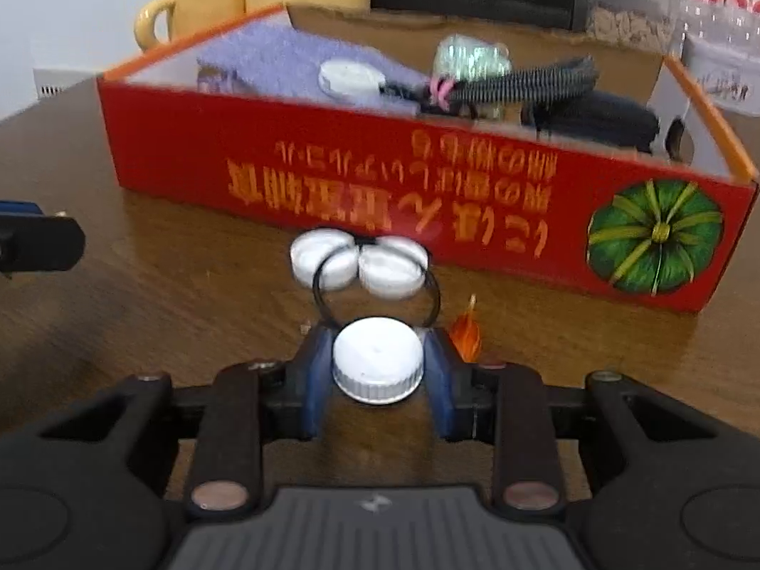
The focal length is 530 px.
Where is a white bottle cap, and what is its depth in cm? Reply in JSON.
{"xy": [311, 249], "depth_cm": 23.4}
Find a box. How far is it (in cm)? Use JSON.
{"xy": [588, 217], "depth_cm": 20.5}
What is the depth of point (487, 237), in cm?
22.6
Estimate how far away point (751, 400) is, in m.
0.168
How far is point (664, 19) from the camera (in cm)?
49.1
